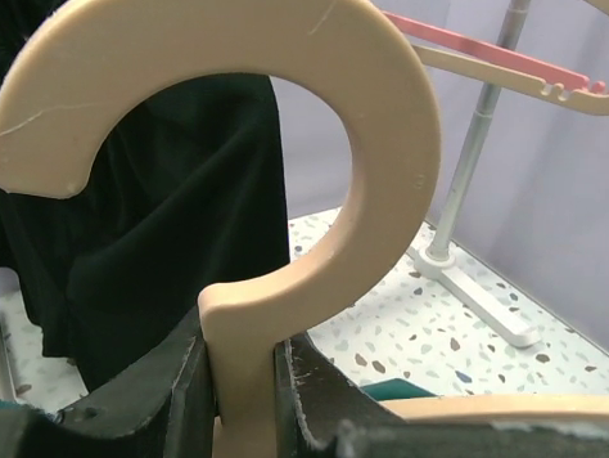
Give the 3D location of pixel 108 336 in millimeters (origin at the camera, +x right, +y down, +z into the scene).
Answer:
(-162, 89, 403)

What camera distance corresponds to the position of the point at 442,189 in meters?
0.936

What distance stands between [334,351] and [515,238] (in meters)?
0.391

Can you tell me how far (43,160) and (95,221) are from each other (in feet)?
1.048

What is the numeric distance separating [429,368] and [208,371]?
1.810 ft

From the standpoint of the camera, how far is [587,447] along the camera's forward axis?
34mm

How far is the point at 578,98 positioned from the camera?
16.65 inches

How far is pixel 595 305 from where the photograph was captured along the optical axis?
73.8cm

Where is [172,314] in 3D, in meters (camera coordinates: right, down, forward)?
(-0.100, 0.065, 0.372)

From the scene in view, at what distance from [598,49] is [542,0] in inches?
4.16

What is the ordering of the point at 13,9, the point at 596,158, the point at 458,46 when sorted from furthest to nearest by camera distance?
the point at 596,158 > the point at 458,46 > the point at 13,9

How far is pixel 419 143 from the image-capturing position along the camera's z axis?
8.9 centimetres

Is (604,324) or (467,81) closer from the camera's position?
(604,324)

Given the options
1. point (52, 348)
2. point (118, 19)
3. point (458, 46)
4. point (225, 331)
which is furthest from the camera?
point (458, 46)

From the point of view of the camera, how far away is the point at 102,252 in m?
0.366

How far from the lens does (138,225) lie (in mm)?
337

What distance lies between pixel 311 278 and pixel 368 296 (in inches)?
24.64

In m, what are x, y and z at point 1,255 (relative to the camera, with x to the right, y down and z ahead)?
(-0.361, 0.031, 0.573)

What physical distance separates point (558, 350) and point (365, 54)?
0.705m

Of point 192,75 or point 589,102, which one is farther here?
point 589,102

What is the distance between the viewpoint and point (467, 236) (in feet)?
2.987

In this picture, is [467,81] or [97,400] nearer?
[97,400]

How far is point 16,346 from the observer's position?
55.6cm
